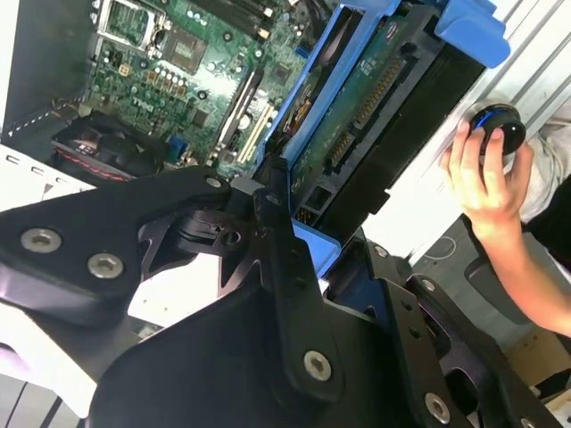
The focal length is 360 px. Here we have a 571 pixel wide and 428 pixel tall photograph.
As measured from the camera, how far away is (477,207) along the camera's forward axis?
461 mm

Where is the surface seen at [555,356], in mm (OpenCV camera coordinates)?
(1391, 738, 1793)

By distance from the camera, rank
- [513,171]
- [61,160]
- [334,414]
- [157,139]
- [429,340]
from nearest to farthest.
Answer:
1. [334,414]
2. [429,340]
3. [61,160]
4. [157,139]
5. [513,171]

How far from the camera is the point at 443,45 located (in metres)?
0.098

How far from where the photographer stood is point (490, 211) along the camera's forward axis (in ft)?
1.523

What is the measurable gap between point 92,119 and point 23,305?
1.221 feet

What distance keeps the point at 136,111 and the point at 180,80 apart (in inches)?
2.92

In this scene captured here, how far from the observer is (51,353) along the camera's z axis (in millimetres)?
61

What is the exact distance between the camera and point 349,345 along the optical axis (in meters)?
0.080

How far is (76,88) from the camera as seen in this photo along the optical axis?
1.357 feet

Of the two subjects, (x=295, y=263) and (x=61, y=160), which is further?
(x=61, y=160)

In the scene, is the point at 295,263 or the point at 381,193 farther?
the point at 381,193

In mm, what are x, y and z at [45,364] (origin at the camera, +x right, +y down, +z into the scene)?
(-42, 27, 62)

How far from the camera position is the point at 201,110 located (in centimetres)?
44.2

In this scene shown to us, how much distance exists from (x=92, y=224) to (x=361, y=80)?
0.093 m

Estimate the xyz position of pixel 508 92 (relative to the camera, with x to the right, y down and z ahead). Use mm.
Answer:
(284, -152, 442)

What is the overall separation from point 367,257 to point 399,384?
51 millimetres

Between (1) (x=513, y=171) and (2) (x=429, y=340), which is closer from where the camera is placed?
(2) (x=429, y=340)

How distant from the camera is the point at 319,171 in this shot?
123mm

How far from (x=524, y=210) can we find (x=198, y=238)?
2.769 feet

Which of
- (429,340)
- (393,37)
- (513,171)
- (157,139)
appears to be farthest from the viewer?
(513,171)

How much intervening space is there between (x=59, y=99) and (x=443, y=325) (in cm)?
43.5

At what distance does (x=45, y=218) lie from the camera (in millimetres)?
68
